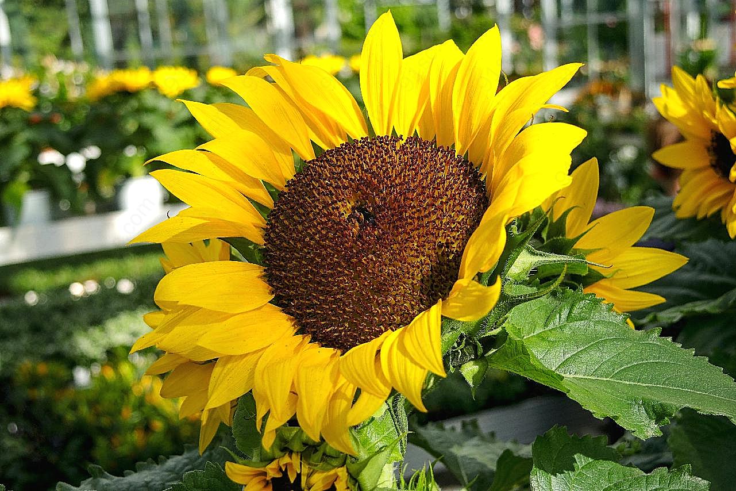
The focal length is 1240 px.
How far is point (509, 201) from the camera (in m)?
0.443
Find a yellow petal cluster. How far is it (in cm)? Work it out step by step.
Pixel: (266, 153)
Endpoints: (170, 396), (497, 31)
Span in pixels = √((497 - 170)² + (396 - 31)²) = 490 px
Actual span ≈ 19.4 cm
Depth = focal length × actual span / span in pixels = 1240 × 19.4 / 490 = 49.1 cm
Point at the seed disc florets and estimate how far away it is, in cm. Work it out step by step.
Pixel: (371, 236)
Endpoints: (285, 310), (461, 158)
Span in pixels = √((461 - 285)² + (310 - 158)²) = 233 px
Actual span ≈ 9.2 cm
Depth = focal length × actual span / span in pixels = 1240 × 9.2 / 233 = 49.0 cm
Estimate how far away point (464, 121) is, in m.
0.504
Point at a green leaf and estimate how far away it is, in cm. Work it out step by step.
Pixel: (566, 449)
Endpoints: (531, 452), (617, 452)
Span in pixels = 617 - 531 = 86 px
Actual span ≈ 3.5 cm
Depth = focal length × actual span / span in pixels = 1240 × 3.5 / 86 = 50.5 cm
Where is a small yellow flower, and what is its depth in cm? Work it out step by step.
Pixel: (612, 242)
Endpoints: (571, 176), (655, 304)
Span in pixels = √((655 - 571)² + (304 - 176)²) = 153 px
Actual span ≈ 6.6 cm
Depth = focal length × actual span / span in pixels = 1240 × 6.6 / 153 = 53.5 cm
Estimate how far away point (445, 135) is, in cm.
51.9
